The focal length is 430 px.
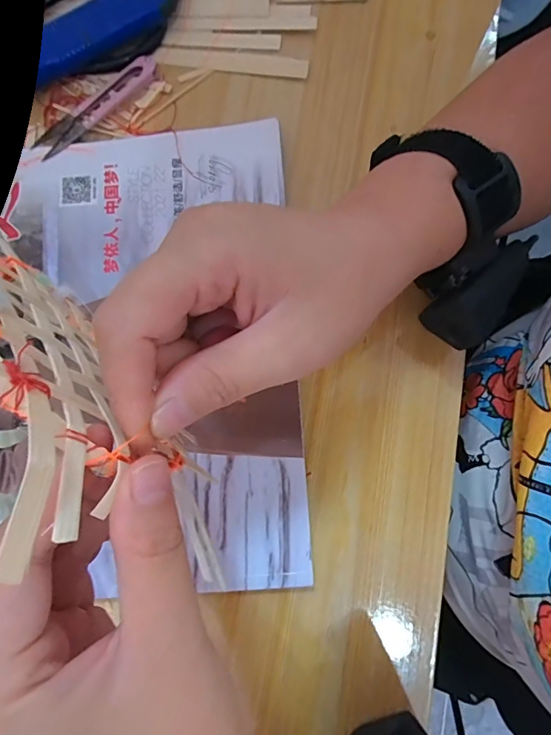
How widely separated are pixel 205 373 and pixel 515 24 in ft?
2.557

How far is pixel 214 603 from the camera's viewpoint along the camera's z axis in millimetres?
237

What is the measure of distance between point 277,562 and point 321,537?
2.9 cm

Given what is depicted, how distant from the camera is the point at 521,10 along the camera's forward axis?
59.0 centimetres

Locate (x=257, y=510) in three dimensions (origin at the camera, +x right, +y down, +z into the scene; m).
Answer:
(-0.010, 0.081, 0.244)

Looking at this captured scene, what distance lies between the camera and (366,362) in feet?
0.863

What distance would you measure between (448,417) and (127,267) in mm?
223

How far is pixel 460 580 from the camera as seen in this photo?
1.001 ft

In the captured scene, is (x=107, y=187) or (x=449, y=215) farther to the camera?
(x=107, y=187)

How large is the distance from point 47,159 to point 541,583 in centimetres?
37.7

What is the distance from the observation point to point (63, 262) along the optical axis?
27.6 centimetres

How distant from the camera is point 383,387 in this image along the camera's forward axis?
261 millimetres

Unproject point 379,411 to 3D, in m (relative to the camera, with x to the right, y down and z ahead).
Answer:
(0.063, 0.027, 0.260)

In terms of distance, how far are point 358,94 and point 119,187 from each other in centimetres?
17.6

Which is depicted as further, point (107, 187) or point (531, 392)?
point (107, 187)

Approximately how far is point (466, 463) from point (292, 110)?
272 millimetres

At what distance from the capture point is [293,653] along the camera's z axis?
23.5cm

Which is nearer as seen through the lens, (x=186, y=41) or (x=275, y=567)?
(x=275, y=567)

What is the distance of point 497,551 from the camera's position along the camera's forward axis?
0.271 meters

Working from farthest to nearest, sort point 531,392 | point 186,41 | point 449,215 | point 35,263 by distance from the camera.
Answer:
point 186,41
point 35,263
point 531,392
point 449,215

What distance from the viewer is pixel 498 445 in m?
0.282

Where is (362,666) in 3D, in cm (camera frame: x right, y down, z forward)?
(4.8, 16.3, 23.4)

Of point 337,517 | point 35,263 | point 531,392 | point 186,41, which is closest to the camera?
point 531,392
